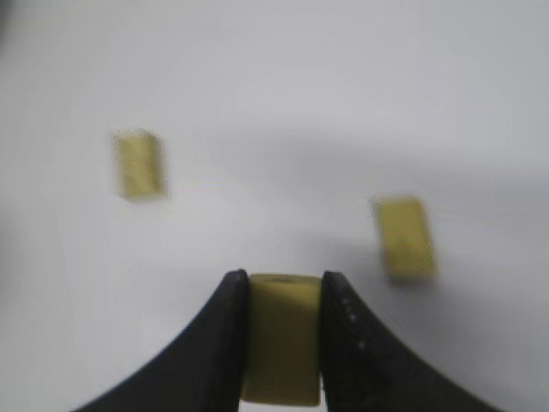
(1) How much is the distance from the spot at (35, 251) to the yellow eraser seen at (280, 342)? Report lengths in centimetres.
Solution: 22.9 centimetres
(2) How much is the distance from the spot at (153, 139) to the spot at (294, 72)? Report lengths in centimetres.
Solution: 10.0 centimetres
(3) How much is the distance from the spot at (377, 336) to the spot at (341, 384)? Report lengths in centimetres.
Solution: 1.3 centimetres
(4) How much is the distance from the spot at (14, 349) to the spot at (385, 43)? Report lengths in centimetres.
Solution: 29.1 centimetres
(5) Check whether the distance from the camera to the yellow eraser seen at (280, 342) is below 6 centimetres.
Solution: no
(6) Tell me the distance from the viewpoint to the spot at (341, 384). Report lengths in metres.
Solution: 0.088 metres
